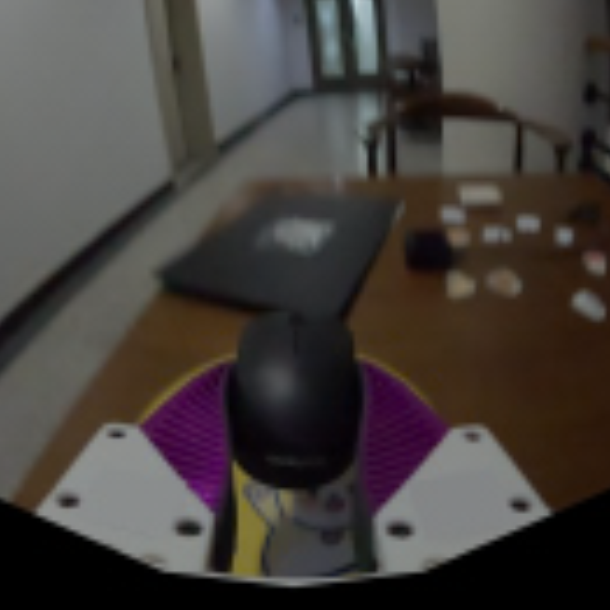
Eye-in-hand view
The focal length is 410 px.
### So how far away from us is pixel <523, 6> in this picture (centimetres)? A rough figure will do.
~103 centimetres.

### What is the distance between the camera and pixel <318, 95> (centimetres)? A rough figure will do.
~637 centimetres.

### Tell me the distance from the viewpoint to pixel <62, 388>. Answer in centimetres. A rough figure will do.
~133 centimetres.

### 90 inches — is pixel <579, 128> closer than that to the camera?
Yes.

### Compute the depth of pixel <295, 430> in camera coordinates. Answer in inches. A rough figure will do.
~5 inches.

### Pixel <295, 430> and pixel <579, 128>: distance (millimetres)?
~1704 millimetres.

